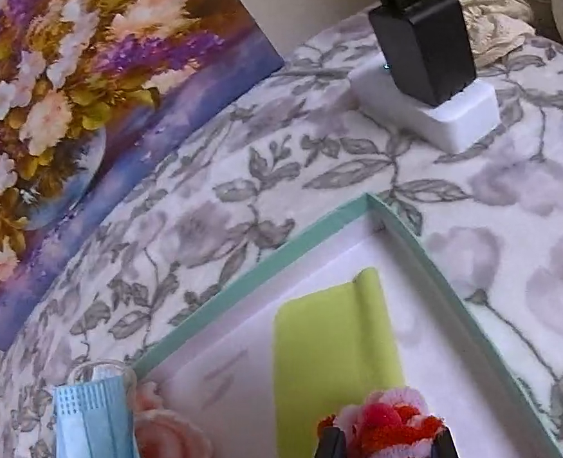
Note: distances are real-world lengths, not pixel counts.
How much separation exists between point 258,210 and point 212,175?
90 mm

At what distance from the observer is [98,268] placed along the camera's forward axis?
0.409 meters

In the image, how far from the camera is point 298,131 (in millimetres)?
328

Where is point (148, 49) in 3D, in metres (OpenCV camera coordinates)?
(-0.152, -0.200, 0.386)

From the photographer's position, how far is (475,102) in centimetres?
21.3

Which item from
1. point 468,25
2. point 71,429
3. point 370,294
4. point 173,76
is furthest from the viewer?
point 173,76

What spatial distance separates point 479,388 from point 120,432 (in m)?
0.157

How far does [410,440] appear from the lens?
9.0 centimetres

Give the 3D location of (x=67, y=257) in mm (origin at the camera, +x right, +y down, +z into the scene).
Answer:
(-290, 18, 480)

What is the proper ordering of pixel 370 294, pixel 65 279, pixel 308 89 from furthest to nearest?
pixel 65 279 > pixel 308 89 > pixel 370 294

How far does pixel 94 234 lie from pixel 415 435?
467 mm

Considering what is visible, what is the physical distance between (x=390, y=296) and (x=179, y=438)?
13.8 centimetres

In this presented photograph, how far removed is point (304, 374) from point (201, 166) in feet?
0.833

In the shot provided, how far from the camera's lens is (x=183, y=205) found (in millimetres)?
361

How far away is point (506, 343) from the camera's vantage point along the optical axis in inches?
5.92

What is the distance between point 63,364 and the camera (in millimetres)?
359

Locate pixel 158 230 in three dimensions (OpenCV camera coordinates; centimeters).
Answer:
(-11.7, -0.4, 36.4)

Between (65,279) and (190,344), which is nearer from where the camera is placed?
(190,344)

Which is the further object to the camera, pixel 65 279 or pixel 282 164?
pixel 65 279

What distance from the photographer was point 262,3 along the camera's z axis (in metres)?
0.433

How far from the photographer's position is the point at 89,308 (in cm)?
37.5

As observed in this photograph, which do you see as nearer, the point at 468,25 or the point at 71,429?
the point at 71,429

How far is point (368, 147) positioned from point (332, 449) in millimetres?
222
